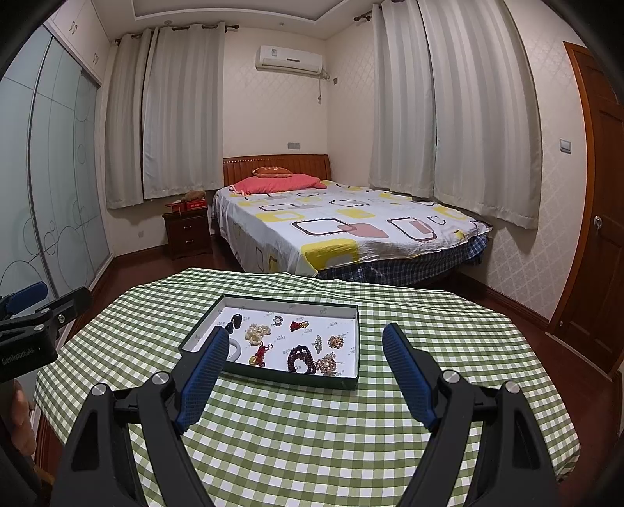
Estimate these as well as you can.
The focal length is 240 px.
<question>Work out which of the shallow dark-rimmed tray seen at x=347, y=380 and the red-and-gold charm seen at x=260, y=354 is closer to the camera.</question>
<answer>shallow dark-rimmed tray</answer>
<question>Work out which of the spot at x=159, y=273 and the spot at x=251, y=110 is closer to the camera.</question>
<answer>spot at x=159, y=273</answer>
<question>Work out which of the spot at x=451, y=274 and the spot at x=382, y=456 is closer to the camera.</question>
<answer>spot at x=382, y=456</answer>
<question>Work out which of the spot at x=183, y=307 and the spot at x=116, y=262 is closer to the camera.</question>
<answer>spot at x=183, y=307</answer>
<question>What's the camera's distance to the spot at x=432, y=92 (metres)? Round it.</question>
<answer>1.3</answer>
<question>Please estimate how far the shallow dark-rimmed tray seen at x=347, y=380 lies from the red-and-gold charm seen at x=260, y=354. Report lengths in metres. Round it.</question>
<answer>0.2</answer>
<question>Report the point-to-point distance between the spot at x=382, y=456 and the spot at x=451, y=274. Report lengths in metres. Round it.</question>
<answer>1.8</answer>
